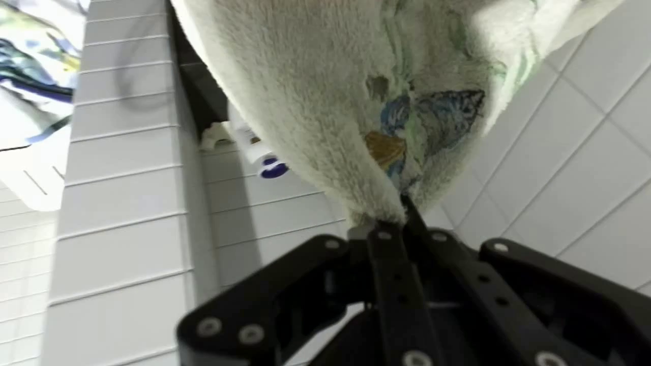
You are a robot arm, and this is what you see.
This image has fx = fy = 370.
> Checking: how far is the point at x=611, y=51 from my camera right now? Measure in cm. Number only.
37.6
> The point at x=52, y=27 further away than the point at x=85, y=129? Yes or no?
yes
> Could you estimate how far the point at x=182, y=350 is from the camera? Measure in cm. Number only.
7.8
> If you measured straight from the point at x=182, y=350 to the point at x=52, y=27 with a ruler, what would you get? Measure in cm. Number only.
105.7
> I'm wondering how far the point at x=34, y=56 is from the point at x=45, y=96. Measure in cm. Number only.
8.8
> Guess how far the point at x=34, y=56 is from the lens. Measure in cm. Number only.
84.3
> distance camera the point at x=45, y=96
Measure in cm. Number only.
86.4
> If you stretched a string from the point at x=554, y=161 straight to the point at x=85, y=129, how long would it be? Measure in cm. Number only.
61.8
